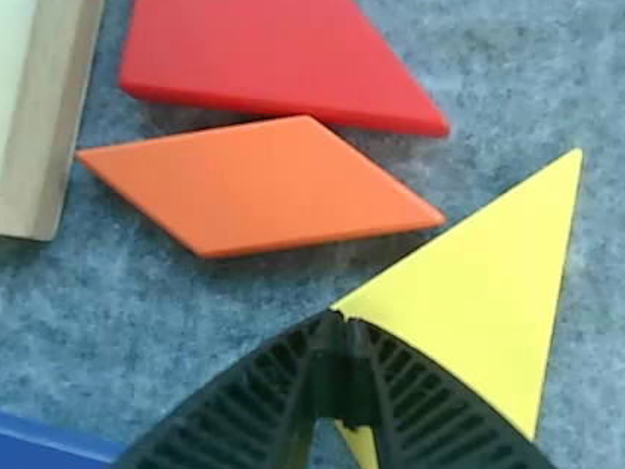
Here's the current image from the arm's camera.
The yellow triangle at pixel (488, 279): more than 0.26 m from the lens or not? Nope
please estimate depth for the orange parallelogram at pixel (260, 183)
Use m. 0.132 m
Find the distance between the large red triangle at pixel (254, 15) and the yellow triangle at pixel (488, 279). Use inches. 2.8 in
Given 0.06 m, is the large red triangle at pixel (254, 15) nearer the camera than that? Nope
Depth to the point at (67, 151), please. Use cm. 14.3 cm
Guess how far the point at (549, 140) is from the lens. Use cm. 13.4 cm
